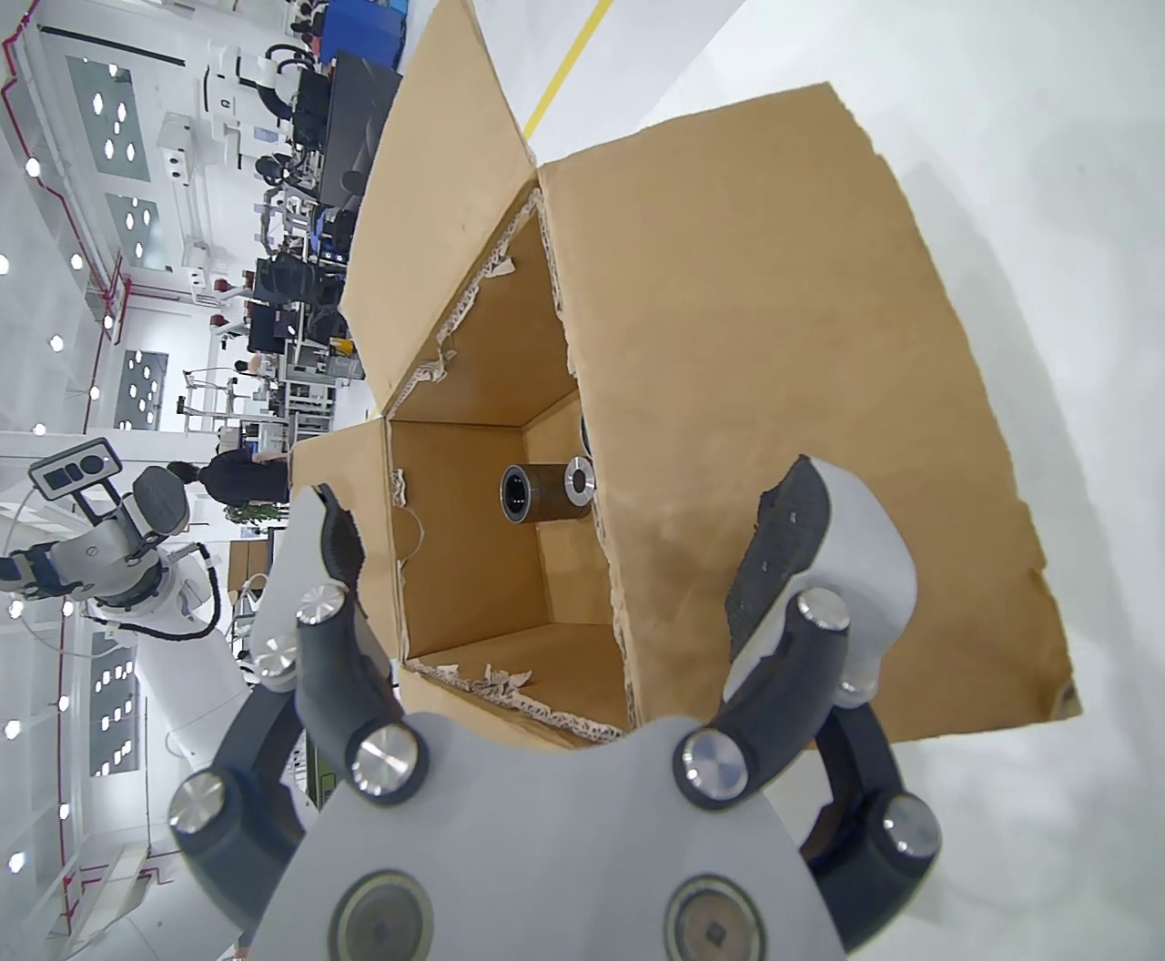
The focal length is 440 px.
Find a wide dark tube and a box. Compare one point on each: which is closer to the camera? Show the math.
Wide dark tube: pixel (531, 491), depth ≈ 36.3 cm
Box: pixel (725, 285), depth ≈ 15.3 cm
Comparison: 15.3 < 36.3
Answer: box
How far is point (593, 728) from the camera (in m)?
0.17
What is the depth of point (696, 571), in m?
0.14
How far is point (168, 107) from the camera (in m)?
4.14
